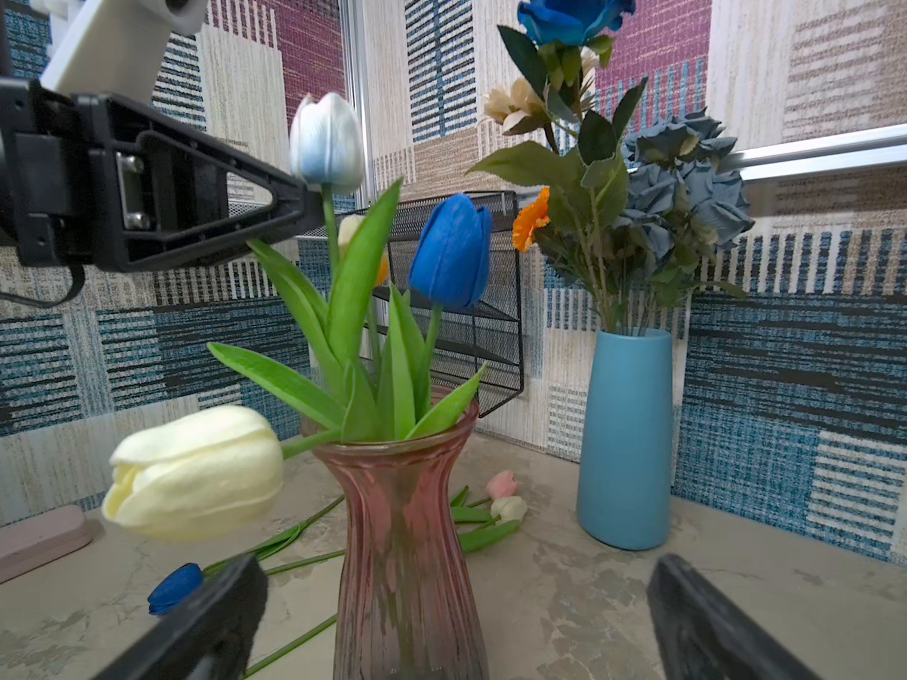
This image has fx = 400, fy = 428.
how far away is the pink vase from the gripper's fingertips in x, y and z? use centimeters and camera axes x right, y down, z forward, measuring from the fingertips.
-2.4, 9.2, 12.1

